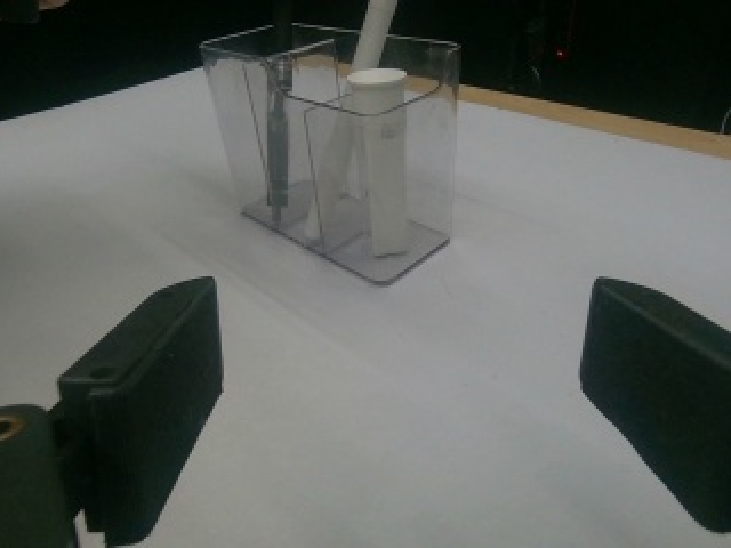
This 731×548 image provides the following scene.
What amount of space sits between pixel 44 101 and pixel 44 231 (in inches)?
14.70

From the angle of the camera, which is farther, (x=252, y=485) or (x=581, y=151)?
(x=581, y=151)

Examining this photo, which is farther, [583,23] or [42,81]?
[583,23]

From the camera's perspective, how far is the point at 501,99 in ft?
1.72

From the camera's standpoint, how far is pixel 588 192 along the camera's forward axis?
316 mm

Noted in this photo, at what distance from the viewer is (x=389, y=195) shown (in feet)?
0.74

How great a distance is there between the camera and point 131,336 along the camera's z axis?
0.233ft

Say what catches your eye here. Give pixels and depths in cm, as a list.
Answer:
- holder (334, 138): 21.4 cm

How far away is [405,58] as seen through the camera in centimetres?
24.0

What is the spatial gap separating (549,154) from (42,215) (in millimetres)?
361

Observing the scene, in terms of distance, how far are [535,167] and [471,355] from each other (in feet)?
0.63

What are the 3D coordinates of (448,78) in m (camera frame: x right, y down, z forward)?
(0.036, -0.086, 0.218)

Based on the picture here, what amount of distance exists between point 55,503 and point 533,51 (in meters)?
2.08

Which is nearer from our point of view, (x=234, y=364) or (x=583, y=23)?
(x=234, y=364)

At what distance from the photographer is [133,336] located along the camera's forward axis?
0.233ft

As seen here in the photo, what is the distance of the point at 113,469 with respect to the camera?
6.1 cm

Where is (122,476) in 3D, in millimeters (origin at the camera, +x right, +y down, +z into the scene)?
(-31, 26, 62)

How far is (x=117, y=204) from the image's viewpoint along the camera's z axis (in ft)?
1.11
